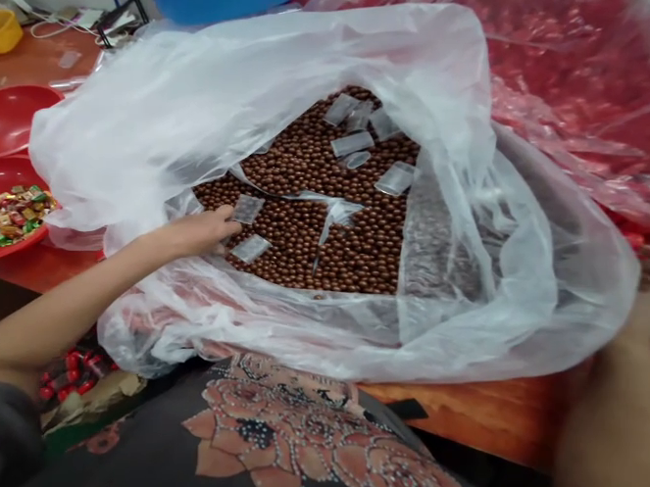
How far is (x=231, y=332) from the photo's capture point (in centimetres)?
36.3

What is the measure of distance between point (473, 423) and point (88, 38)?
120.4cm

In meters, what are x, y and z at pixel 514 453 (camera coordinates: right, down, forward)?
(0.185, 0.294, 0.412)

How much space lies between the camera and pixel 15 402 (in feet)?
0.551

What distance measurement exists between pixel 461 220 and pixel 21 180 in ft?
2.115

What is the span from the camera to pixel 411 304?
15.37 inches

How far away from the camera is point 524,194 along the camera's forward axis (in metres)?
0.401

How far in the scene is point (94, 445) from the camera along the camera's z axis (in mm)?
160

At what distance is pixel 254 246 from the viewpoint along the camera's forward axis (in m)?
0.445

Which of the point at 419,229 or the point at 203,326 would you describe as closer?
the point at 203,326

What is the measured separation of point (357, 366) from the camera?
0.376m

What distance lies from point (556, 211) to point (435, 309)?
198 mm

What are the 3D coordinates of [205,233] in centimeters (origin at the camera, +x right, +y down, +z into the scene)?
(-14.0, -1.6, 34.2)

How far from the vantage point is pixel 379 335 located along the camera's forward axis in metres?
0.389

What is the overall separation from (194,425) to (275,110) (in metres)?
0.425

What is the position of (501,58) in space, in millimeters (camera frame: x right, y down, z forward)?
(262, -390, 599)

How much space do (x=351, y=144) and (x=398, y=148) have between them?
0.062m

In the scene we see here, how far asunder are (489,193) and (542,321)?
0.578 ft

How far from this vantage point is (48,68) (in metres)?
0.560

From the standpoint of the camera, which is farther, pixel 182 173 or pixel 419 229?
pixel 419 229
